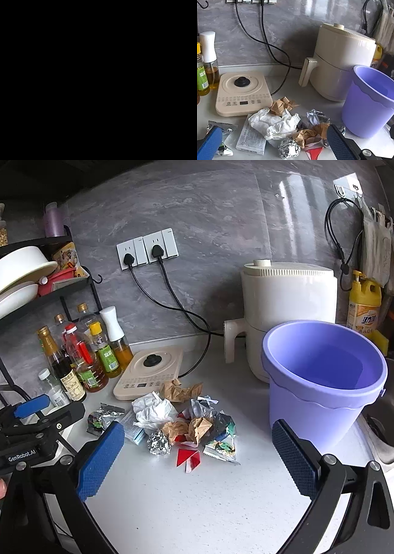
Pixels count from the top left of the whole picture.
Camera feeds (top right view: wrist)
**How far is the point at (341, 94) located from the point at (371, 131)?
Options: 0.09 m | 0.17 m | 0.03 m | 0.05 m**
0.17 m

**Tell me how far into the scene the point at (371, 131) sits, measured from the camera.
Options: 0.32 m | 0.14 m**
0.32 m

**In this picture, how far from the camera is the point at (361, 152)?
Options: 0.15 m | 0.02 m | 0.07 m | 0.03 m**
0.07 m

**What's the camera depth reading for the point at (352, 17)?
Options: 0.85 m | 0.57 m | 1.26 m | 1.86 m**
0.57 m

**What's the camera depth reading for the point at (330, 2)?
Options: 1.02 m | 0.24 m | 0.50 m | 2.09 m**
0.50 m

**Of the two, the point at (341, 94) and the point at (256, 156), which one is farther back?
Options: the point at (341, 94) | the point at (256, 156)**
the point at (341, 94)

**Tell me how far into the scene the point at (325, 155) sits, measured from the camera.
Options: 0.28 m | 0.67 m | 0.18 m | 0.43 m**
0.28 m

**How far apart are the point at (352, 17) and the point at (325, 155) in real space, point to point?
Options: 0.87 m | 0.62 m | 0.44 m | 1.22 m**
0.62 m

